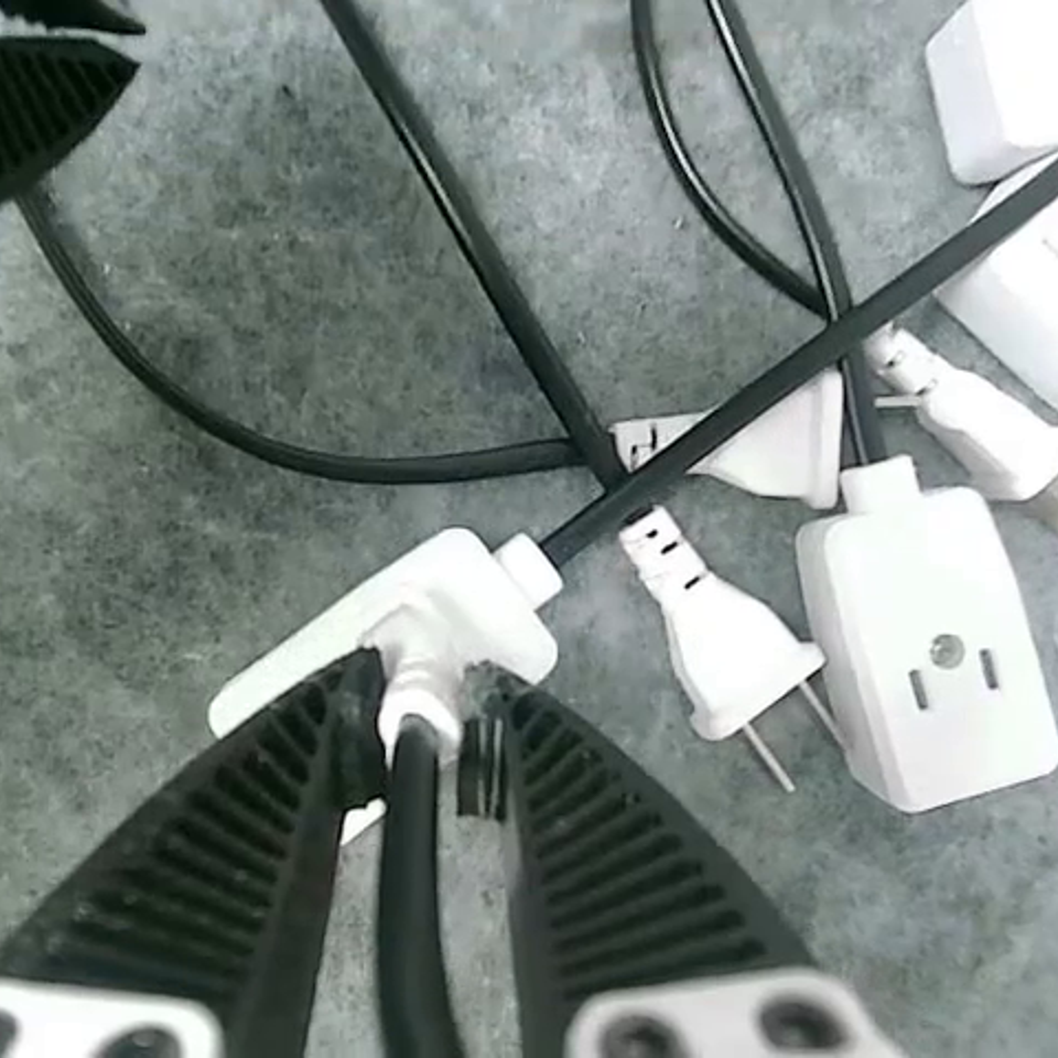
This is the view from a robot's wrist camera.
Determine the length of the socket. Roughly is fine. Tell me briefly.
It measures roughly 6 centimetres.
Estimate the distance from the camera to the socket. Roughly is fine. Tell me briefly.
About 17 centimetres.
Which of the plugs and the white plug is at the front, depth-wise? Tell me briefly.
the white plug
